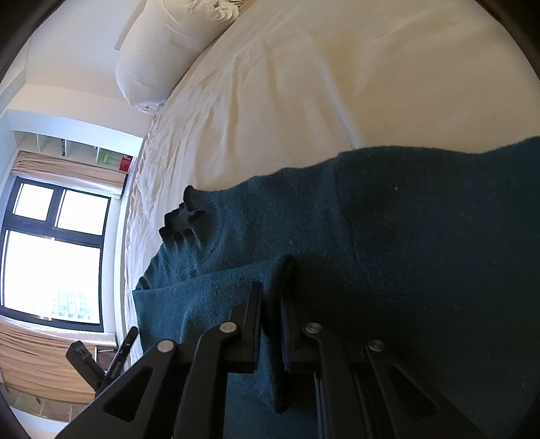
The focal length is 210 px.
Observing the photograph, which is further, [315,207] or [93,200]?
[93,200]

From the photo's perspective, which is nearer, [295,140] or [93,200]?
[295,140]

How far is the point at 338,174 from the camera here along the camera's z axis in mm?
98

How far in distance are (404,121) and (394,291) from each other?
7.6 cm

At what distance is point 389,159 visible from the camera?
0.262ft

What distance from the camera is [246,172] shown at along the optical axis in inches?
5.83

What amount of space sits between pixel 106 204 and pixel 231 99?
247.6 cm

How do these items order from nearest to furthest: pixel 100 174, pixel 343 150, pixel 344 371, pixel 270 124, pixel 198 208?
pixel 344 371 < pixel 343 150 < pixel 270 124 < pixel 198 208 < pixel 100 174

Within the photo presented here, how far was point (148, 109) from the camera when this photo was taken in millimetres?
1243

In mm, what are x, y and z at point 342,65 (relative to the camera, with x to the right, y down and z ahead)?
(46, -107, 93)

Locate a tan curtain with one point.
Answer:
[68, 168]

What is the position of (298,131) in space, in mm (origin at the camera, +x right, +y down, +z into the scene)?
(17, -62, 114)

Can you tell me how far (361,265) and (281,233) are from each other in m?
0.052

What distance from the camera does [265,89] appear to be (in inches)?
5.74

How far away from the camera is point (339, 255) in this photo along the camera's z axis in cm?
9.7

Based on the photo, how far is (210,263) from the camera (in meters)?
0.163

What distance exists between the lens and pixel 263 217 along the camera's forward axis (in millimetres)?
134

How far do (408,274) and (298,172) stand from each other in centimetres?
8.1
